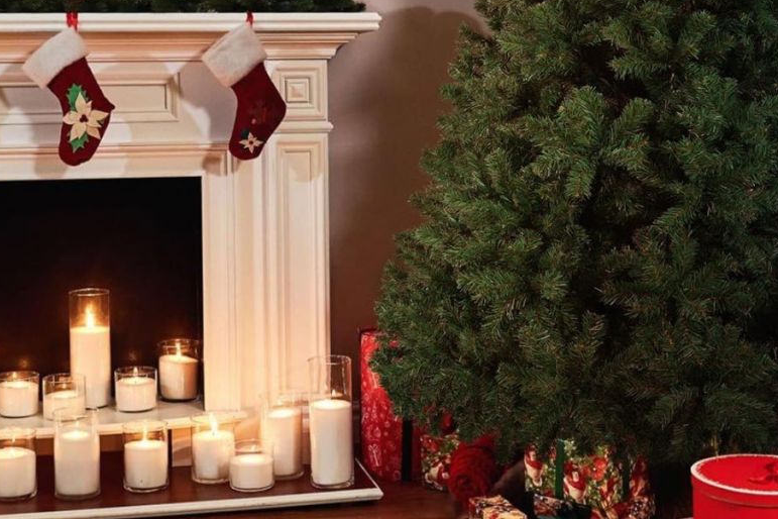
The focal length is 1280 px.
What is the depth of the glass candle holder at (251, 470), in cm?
283.0
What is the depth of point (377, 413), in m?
3.039
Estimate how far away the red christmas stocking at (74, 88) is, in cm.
277.3
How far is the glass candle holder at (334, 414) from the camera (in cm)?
286.7
